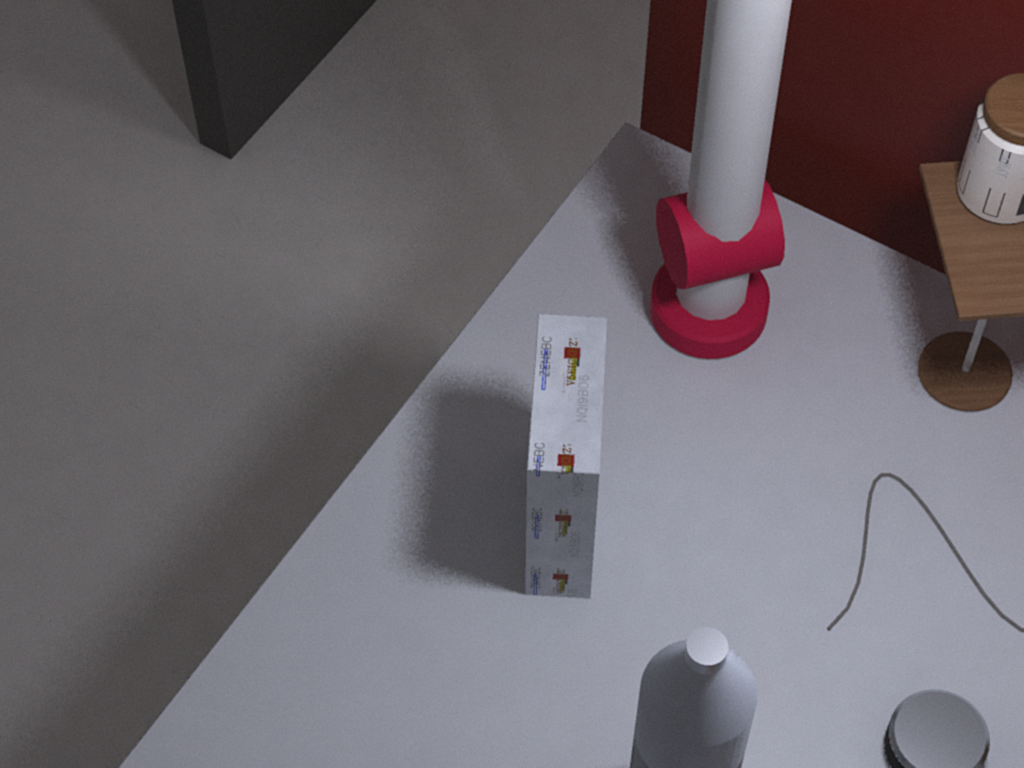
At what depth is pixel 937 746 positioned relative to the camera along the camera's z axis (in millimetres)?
1702

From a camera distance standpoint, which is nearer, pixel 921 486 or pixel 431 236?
pixel 921 486

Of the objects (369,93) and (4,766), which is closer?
(4,766)

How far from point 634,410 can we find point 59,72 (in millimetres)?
1437

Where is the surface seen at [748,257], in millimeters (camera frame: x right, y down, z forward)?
(216, -116, 1852)

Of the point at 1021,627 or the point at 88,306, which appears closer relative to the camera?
the point at 1021,627

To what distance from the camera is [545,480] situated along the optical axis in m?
1.648

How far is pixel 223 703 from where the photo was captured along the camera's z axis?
69.33 inches

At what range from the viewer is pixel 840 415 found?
192.4cm

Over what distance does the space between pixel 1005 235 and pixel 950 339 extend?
0.217 metres

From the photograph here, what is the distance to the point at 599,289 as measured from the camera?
200.4cm

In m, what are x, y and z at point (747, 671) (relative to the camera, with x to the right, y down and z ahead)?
(0.176, 0.215, 1.511)

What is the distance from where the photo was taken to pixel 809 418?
1922 mm

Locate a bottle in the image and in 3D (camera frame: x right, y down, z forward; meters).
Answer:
(694,706), at (0.133, 0.235, 1.474)

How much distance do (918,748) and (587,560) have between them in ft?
1.051

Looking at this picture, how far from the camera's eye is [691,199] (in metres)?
1.823

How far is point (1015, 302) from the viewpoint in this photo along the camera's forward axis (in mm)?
1723

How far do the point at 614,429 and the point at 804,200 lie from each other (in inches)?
15.48
